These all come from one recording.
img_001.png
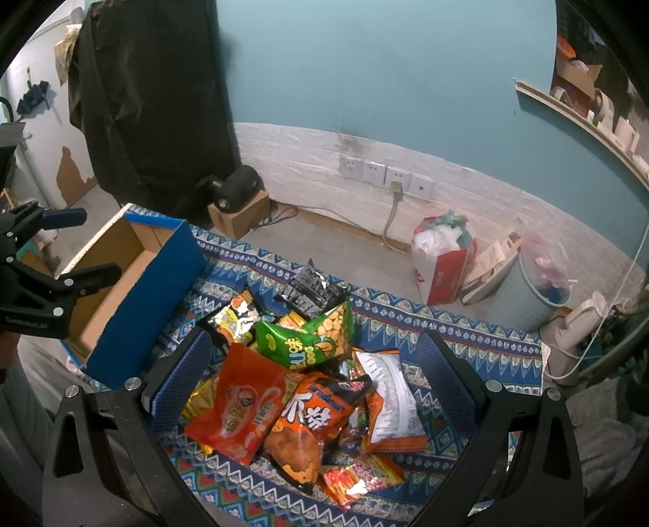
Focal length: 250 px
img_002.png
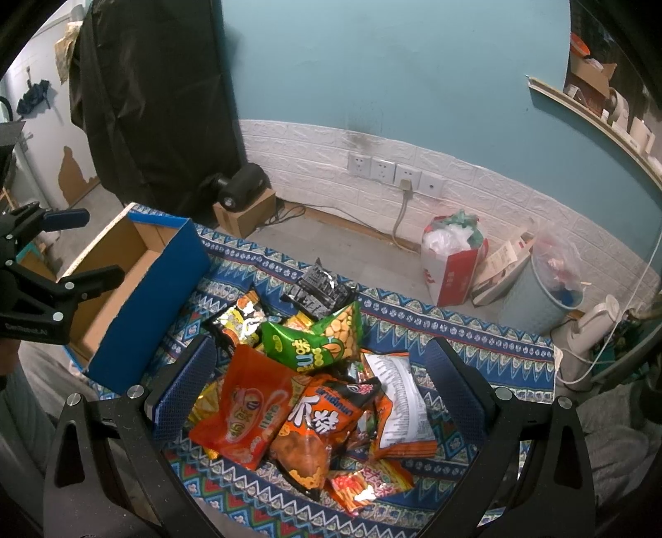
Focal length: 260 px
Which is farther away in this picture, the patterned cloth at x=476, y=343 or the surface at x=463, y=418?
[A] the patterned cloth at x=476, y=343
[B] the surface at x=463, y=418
[A] the patterned cloth at x=476, y=343
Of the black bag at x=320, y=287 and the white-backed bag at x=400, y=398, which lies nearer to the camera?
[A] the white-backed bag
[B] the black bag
[A] the white-backed bag
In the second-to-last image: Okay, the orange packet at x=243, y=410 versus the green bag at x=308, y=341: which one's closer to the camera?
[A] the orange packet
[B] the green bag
[A] the orange packet
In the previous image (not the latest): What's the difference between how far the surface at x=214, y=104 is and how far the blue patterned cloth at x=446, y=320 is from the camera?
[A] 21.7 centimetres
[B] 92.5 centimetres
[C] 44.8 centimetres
[C] 44.8 centimetres
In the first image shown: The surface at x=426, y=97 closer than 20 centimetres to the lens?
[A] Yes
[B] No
[B] No
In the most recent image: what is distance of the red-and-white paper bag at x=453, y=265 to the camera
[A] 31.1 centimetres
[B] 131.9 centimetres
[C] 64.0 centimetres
[C] 64.0 centimetres
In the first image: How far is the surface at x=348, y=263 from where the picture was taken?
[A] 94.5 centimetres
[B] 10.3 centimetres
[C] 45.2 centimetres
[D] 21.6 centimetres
[A] 94.5 centimetres
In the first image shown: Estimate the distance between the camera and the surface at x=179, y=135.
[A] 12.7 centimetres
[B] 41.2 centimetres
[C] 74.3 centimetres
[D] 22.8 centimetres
[C] 74.3 centimetres
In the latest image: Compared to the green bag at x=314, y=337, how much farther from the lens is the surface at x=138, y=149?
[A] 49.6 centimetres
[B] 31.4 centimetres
[B] 31.4 centimetres
